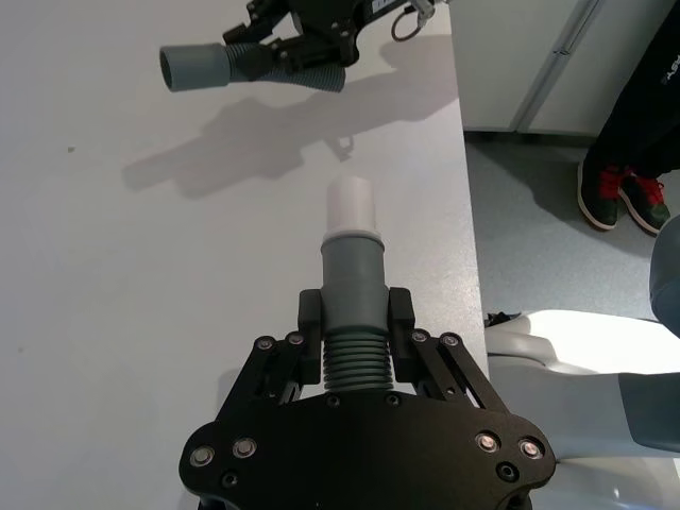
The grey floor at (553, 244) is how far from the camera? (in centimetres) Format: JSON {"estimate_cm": 117}
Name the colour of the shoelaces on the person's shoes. The shoelaces are red.
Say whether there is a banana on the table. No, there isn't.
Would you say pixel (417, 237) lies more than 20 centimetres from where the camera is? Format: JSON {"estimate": true}
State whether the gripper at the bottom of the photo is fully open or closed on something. Closed on something.
